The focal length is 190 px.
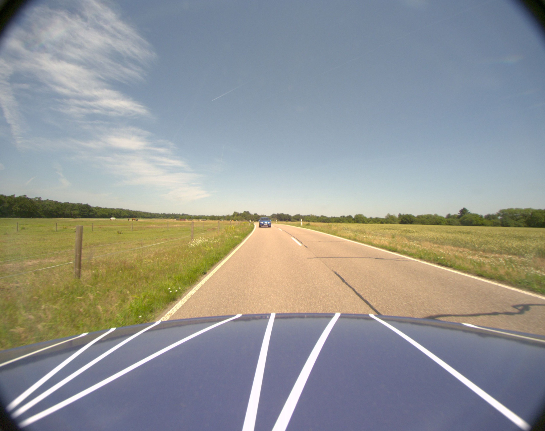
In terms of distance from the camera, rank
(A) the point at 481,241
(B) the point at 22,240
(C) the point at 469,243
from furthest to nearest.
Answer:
1. (B) the point at 22,240
2. (A) the point at 481,241
3. (C) the point at 469,243

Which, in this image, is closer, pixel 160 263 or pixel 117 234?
pixel 160 263

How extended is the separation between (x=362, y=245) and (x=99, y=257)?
45.2 ft

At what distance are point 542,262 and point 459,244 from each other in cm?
436

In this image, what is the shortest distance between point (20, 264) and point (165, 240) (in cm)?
955

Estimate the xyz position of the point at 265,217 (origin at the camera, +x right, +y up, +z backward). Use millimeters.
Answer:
(-1361, -37, -30152)

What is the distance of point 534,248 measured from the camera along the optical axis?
368 inches

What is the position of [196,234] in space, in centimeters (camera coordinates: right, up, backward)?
(-969, -209, -2416)

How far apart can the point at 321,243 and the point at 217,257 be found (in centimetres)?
684

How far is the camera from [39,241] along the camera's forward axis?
701 inches

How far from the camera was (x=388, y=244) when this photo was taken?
9490 millimetres

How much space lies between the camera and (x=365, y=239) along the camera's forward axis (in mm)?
11536

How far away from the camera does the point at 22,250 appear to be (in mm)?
12521

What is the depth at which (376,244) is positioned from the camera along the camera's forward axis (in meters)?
9.72

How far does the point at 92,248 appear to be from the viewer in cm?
1339

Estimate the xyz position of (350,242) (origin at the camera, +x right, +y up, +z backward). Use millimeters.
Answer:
(4650, -1516, -11549)

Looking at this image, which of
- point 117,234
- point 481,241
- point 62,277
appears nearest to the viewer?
point 62,277

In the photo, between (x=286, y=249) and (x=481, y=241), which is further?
(x=481, y=241)

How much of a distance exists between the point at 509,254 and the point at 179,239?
73.9ft

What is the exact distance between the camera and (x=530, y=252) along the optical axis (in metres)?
9.38

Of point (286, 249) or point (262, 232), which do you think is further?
point (262, 232)

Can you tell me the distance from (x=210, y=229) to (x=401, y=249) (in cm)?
2994

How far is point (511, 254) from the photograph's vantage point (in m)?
9.80
